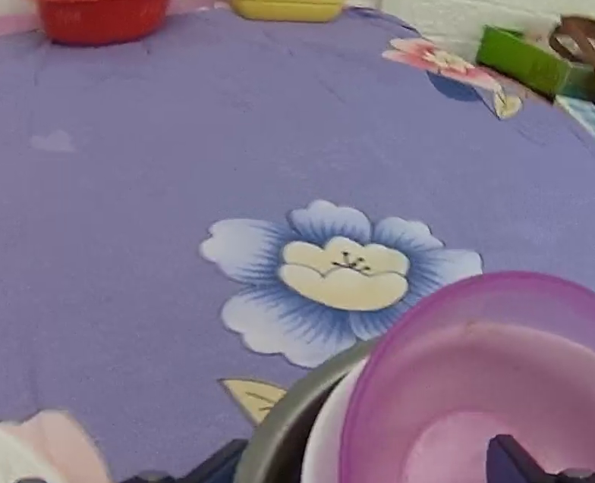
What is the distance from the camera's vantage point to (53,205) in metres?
0.303

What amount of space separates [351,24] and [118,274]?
543 mm

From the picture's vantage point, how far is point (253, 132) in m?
0.397

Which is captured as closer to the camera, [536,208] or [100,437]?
[100,437]

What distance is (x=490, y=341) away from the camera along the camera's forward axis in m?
0.150

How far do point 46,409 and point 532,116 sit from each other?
0.469 meters

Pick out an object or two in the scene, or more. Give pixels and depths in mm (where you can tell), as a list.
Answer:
- red basket [105,5]: 504 mm
- purple plastic bowl [508,407]: 152 mm
- steel bowl [265,475]
- purple flowered tablecloth [83,202]: 307 mm

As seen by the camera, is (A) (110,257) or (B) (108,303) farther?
(A) (110,257)

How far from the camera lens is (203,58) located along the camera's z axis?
522 millimetres

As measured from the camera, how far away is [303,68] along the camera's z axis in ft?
1.711

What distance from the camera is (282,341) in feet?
0.776

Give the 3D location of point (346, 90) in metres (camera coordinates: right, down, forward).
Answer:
(0.039, -0.132, 0.484)

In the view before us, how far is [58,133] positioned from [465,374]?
0.334 m

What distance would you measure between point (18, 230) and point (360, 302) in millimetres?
187

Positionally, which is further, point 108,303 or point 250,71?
point 250,71

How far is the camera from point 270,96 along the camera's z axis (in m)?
0.456

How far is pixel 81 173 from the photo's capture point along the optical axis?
333 mm

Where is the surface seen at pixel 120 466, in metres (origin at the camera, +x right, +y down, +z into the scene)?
(-0.064, 0.075, 0.180)
